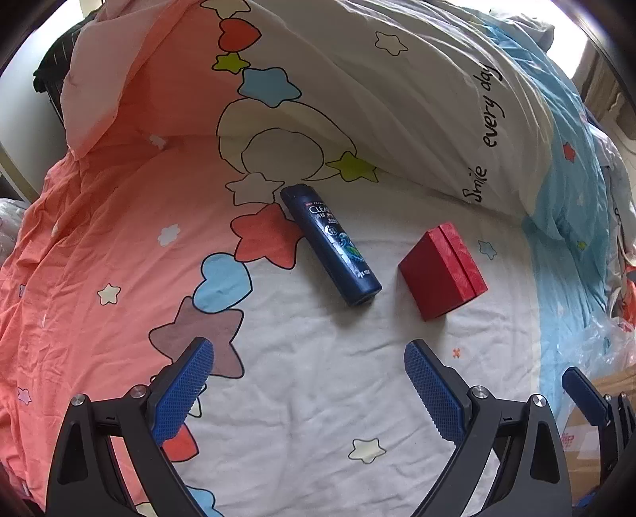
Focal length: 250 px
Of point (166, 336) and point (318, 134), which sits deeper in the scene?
It's point (318, 134).
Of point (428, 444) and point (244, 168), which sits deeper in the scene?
It's point (244, 168).
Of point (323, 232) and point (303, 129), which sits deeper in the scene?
It's point (303, 129).
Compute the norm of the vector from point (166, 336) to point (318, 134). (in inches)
11.1 inches
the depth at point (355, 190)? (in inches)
Maybe 11.2 inches.
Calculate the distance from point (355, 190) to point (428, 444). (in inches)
I get 11.5 inches.
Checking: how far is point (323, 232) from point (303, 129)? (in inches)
I'd say 5.7 inches.
